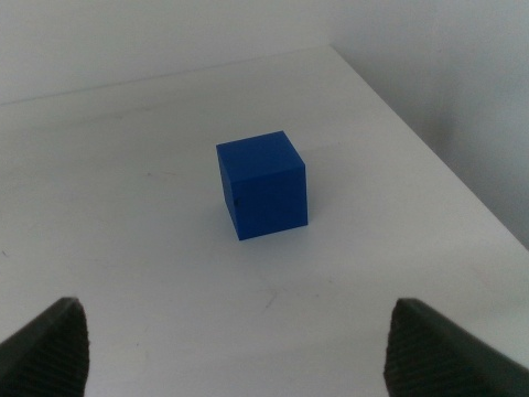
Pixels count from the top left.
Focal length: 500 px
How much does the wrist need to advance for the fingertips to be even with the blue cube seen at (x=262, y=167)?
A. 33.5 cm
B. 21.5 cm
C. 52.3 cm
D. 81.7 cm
B
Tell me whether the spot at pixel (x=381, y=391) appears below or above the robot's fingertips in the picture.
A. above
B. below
B
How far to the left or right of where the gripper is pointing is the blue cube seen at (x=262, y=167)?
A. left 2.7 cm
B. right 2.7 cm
B
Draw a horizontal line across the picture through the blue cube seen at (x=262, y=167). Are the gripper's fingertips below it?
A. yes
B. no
A
